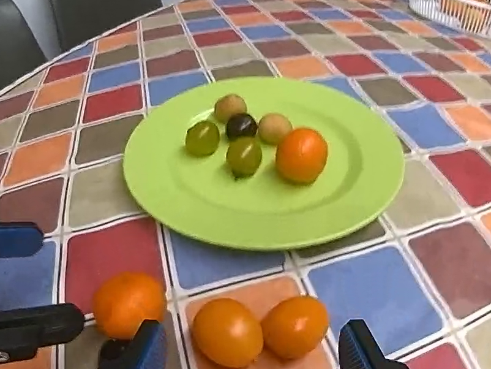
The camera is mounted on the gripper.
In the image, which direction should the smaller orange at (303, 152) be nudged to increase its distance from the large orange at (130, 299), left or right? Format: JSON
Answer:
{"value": "right"}
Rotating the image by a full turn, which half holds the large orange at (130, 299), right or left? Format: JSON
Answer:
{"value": "left"}
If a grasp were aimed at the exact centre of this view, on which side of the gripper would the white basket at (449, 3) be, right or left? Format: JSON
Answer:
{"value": "right"}
